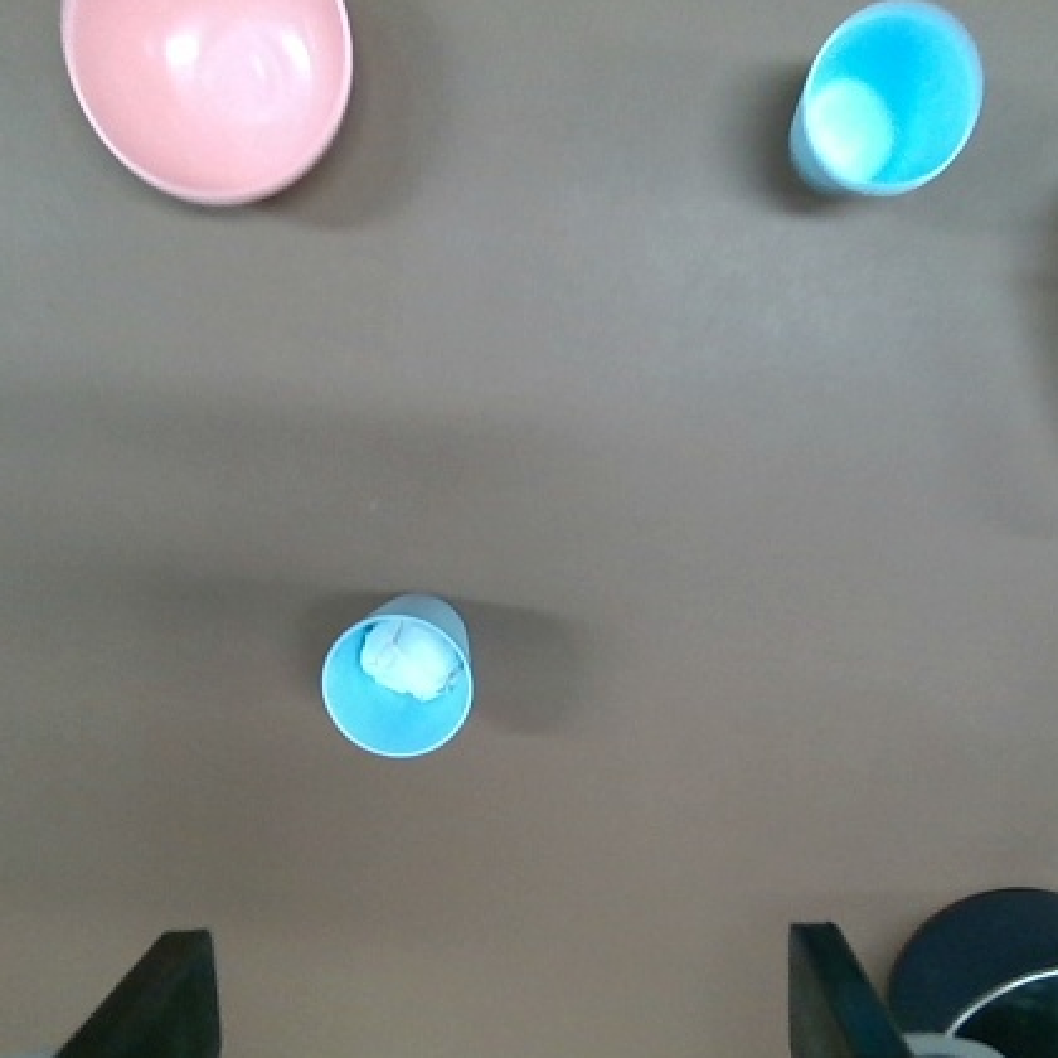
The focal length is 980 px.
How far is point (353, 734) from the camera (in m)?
0.51
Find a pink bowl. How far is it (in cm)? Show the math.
Pixel: (207, 76)
Edges: (74, 89), (348, 89)
Apparent span = 348 − 74 = 274 px
Real span ≈ 12.8 cm
Depth = focal length × real span ÷ apparent span = 980 × 12.8 ÷ 274 = 45.8 cm
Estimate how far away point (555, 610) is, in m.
0.56
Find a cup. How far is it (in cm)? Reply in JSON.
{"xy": [893, 99], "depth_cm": 47.7}
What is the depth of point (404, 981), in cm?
63.1
